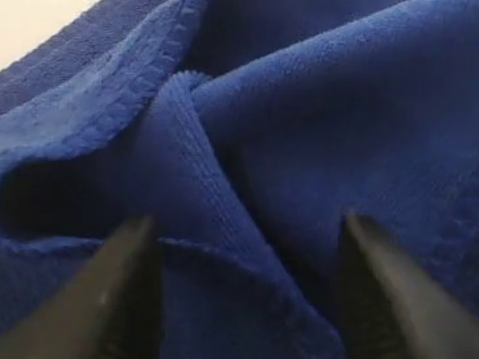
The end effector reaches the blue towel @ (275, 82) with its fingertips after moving 0.7 centimeters to the right, 2.1 centimeters up and 4.0 centimeters forward.
